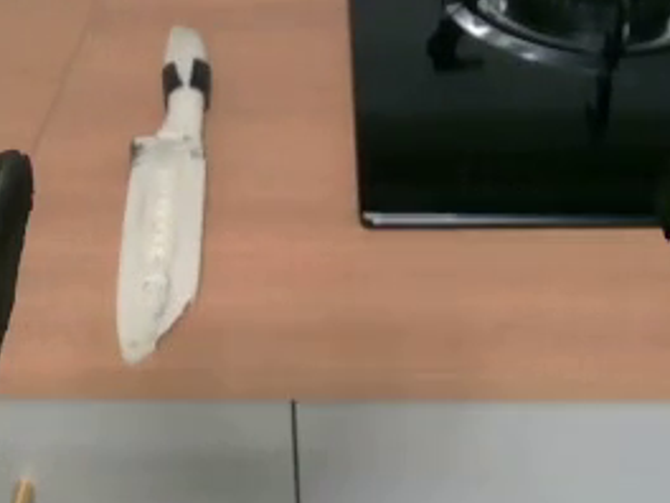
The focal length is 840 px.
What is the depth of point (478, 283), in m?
0.383
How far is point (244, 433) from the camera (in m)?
0.423
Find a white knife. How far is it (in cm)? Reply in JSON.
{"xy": [161, 247], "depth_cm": 39.1}
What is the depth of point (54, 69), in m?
0.521
